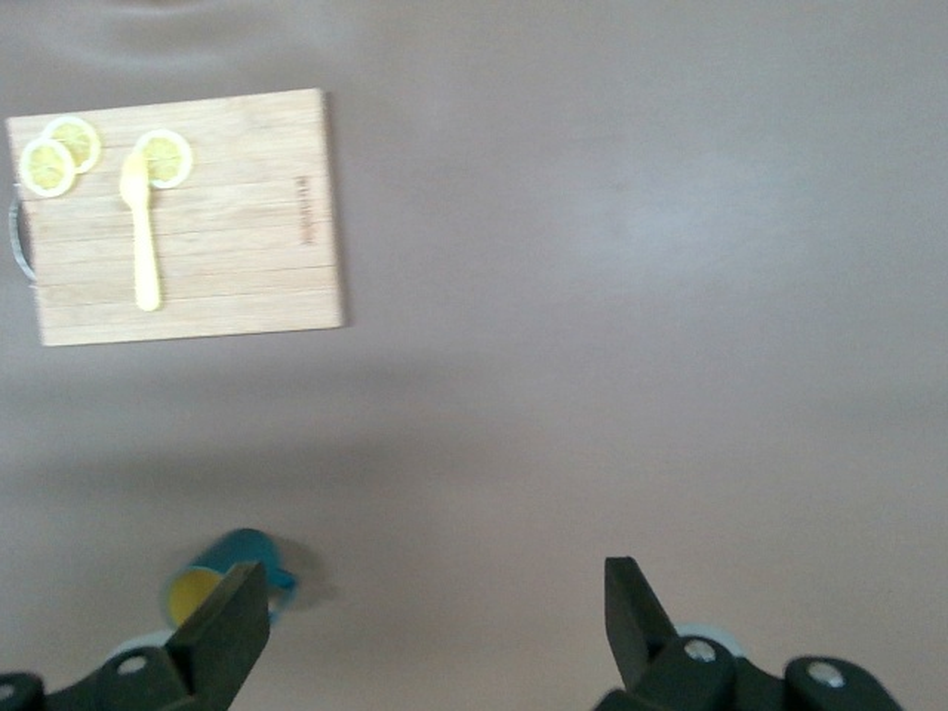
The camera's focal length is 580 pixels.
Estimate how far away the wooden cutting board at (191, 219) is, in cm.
62.4
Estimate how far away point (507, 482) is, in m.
0.611
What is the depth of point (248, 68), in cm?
57.8
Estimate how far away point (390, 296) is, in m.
0.596
